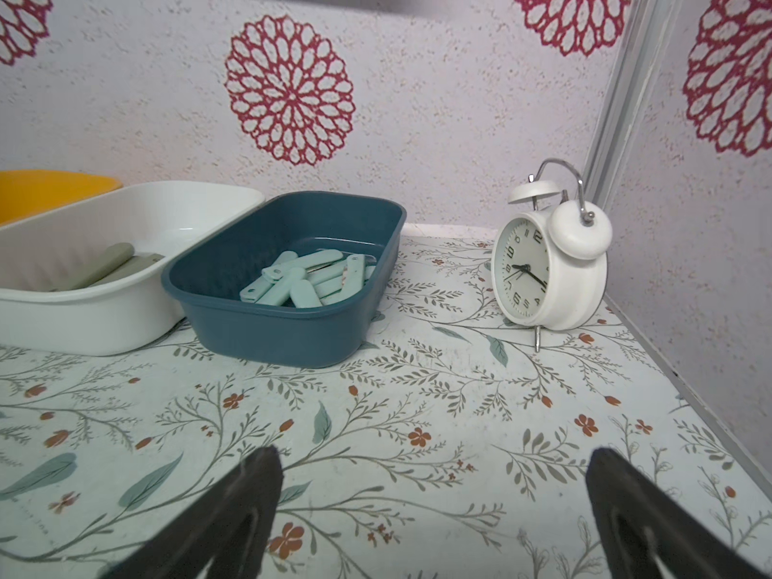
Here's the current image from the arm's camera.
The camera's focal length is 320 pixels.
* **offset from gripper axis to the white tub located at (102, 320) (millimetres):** left by 247, down by 42
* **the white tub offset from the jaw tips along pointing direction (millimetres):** 138
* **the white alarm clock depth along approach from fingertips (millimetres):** 188
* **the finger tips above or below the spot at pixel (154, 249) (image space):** below
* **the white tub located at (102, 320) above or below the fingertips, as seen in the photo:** above
